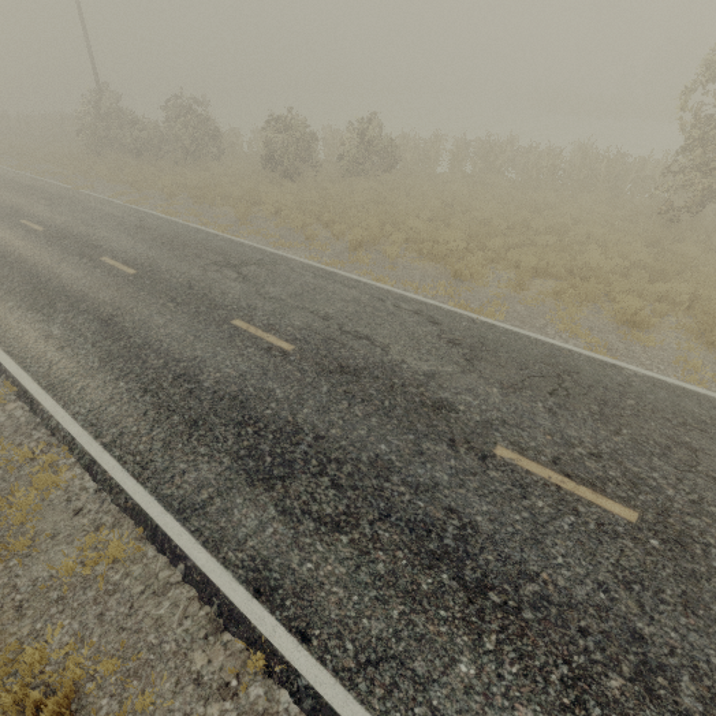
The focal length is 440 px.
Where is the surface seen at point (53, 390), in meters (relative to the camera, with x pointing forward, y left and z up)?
(7.32, 5.28, -0.56)

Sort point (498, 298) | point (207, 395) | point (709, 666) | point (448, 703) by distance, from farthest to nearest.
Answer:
point (498, 298), point (207, 395), point (709, 666), point (448, 703)

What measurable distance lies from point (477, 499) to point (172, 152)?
1120 inches

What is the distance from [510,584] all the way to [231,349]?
237 inches

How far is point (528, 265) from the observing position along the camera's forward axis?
12.3 meters

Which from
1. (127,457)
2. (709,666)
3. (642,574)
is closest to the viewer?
(709,666)

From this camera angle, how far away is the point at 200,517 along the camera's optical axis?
525cm

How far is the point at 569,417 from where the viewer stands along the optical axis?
267 inches

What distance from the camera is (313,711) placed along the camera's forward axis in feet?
12.2

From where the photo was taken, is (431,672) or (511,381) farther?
(511,381)

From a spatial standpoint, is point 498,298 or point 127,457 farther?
point 498,298

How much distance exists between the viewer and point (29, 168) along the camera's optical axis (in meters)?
23.4

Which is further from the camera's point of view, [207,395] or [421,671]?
[207,395]

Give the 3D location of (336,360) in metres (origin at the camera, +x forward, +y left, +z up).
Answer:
(7.99, 0.40, -0.05)

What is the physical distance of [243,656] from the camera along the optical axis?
4103mm

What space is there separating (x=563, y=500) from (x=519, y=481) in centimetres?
53

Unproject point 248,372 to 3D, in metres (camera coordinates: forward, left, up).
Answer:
(7.65, 1.96, -0.27)

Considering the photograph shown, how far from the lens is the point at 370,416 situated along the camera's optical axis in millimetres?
6718

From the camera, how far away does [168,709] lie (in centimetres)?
375

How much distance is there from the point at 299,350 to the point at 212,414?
2.16 meters
